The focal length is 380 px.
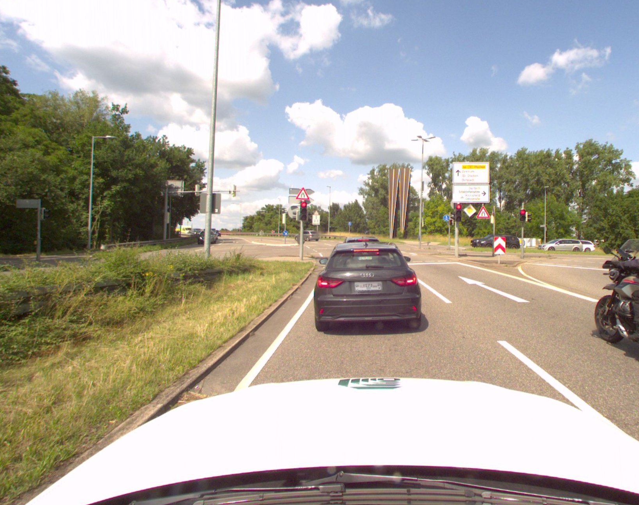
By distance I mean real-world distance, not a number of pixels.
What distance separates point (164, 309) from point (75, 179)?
3279 centimetres

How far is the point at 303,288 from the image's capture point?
37.3ft

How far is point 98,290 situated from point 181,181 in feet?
137

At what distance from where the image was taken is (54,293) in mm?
5432

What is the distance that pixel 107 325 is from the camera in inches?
206

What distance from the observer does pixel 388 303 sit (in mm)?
5637

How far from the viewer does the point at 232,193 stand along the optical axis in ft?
132

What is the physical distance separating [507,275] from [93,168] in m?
32.2

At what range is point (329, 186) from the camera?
198 feet

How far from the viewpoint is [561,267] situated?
16822 millimetres

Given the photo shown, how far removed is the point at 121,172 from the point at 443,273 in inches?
1163

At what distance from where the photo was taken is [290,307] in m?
8.48

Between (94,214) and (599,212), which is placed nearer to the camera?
(94,214)

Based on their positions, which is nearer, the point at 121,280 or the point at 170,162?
the point at 121,280

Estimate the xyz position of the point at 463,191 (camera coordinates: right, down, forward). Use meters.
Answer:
(8.94, -3.71, 22.39)

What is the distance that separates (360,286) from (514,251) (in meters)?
31.5

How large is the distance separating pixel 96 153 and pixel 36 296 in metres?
30.2

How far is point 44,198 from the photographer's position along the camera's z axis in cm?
2536

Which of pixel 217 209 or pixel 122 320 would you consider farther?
pixel 217 209

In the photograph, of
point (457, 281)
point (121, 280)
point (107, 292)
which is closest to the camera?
point (107, 292)

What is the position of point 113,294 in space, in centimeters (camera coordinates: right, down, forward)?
(-313, 62, 637)

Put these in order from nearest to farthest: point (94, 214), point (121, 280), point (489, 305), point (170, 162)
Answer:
1. point (121, 280)
2. point (489, 305)
3. point (94, 214)
4. point (170, 162)

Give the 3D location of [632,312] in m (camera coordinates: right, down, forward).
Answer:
(3.81, 0.73, 4.23)
